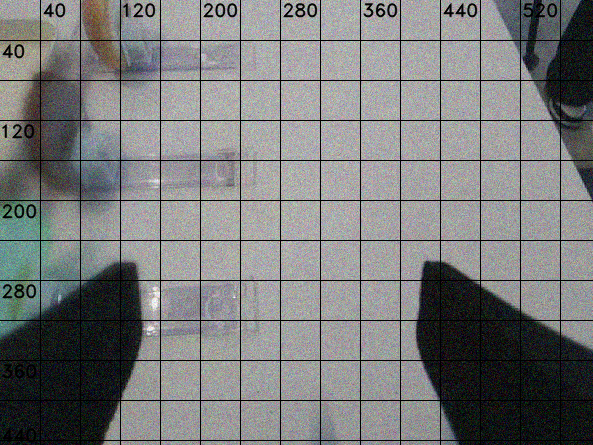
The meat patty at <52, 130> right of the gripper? no
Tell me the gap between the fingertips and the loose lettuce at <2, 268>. about 0.220m
